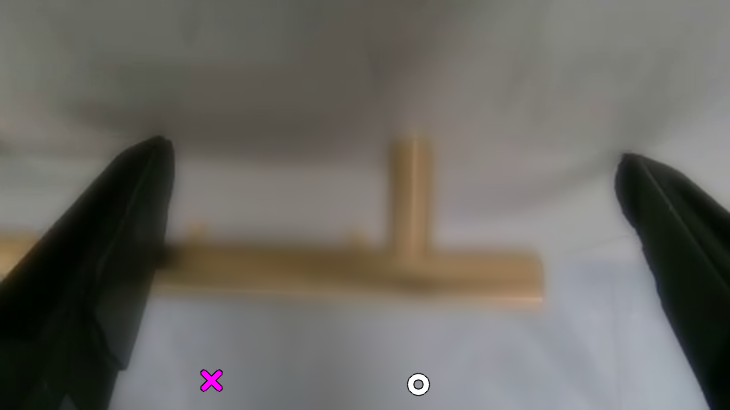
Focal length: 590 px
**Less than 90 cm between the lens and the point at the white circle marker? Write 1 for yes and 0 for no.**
1

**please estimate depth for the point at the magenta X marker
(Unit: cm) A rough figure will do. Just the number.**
49

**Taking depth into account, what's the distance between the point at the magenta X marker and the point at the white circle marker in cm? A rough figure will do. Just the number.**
17

